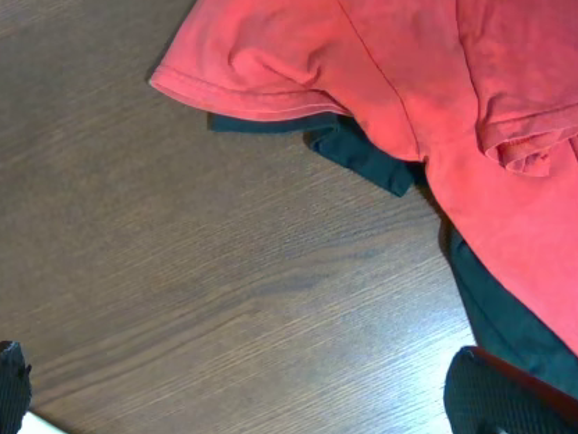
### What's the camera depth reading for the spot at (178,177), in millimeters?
329mm

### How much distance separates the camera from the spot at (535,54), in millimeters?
348mm

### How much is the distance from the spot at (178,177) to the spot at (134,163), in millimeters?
35mm

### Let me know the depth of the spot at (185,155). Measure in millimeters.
330mm

